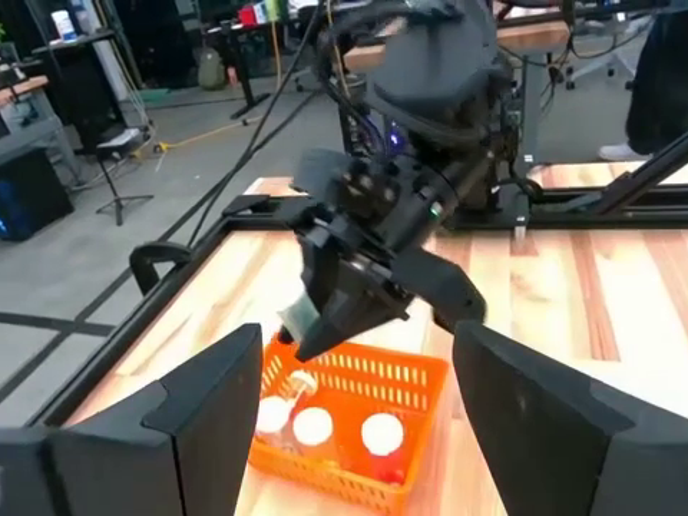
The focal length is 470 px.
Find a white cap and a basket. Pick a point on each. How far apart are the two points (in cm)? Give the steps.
White cap: pixel (381, 429), depth ≈ 30.1 cm
Basket: pixel (376, 380), depth ≈ 38.5 cm
Gap in the image plane ≈ 1.2 cm
Depth gap = 38.5 - 30.1 = 8.4 cm
Distance = sqrt(gap in the image plane^2 + depth gap^2) = sqrt(1.2^2 + 8.4^2) = 8.5 cm
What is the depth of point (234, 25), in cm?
414.2
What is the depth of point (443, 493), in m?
0.322
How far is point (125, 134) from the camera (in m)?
4.085
